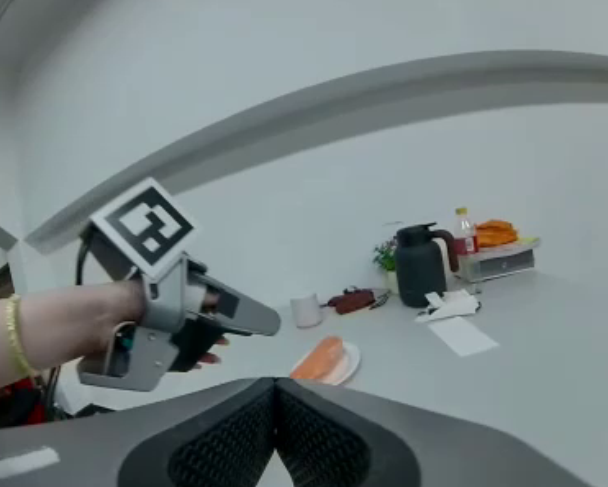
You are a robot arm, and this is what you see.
The distance from the surface at x=248, y=261 to the surface at x=425, y=387 is 76 centimeters.
The surface at x=376, y=389 and the surface at x=248, y=261 differ in depth, and the closer of them is the surface at x=376, y=389.
The nearer to the camera, of the surface at x=156, y=43 and the surface at x=425, y=387, is the surface at x=425, y=387.
The estimated depth of the surface at x=497, y=297 from the camera is 55 centimeters.
Between the surface at x=210, y=138 and the surface at x=471, y=297, the nearer to the camera turns out to be the surface at x=471, y=297.
The vector from the surface at x=210, y=138 to the surface at x=471, y=297 has a length of 98 centimeters.
The distance from the surface at x=156, y=43 to the surface at x=497, y=297 is 152 centimeters.
